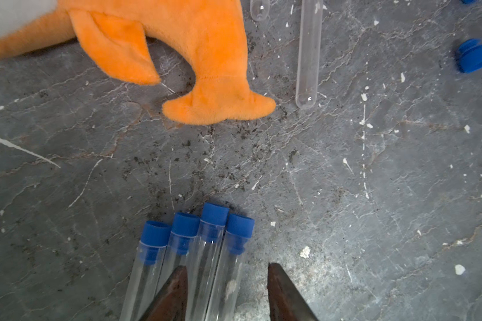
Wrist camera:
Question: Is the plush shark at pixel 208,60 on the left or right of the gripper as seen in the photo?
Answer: left

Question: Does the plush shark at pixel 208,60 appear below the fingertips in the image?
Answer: no

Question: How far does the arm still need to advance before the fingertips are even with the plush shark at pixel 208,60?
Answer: 2.5 inches

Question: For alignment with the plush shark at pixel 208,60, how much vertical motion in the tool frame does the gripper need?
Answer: up 3.5 inches

